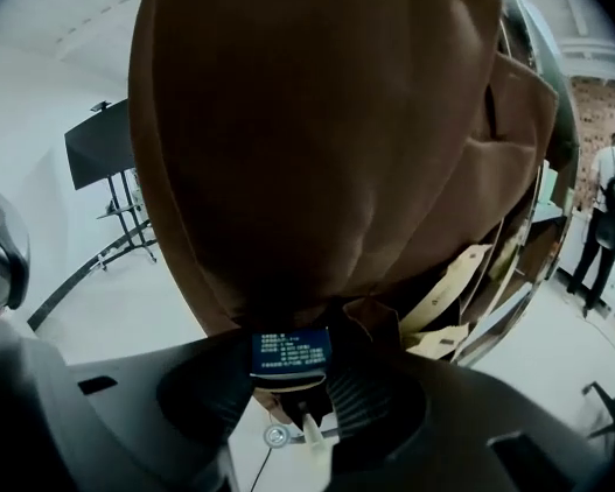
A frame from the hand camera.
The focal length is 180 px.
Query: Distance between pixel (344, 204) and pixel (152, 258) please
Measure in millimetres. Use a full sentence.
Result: As the crow flies, pixel (344, 204) to pixel (152, 258) is 2151 mm.
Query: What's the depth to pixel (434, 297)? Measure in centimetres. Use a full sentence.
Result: Looking through the camera, pixel (434, 297) is about 13.9 cm away.
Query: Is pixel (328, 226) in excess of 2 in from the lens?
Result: Yep.
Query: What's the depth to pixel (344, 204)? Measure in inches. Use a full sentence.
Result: From the lens, pixel (344, 204) is about 2.6 in away.
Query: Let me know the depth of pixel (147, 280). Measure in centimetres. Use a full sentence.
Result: The z-distance from the camera to pixel (147, 280) is 122.4 cm.
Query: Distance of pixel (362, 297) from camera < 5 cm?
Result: Nope.
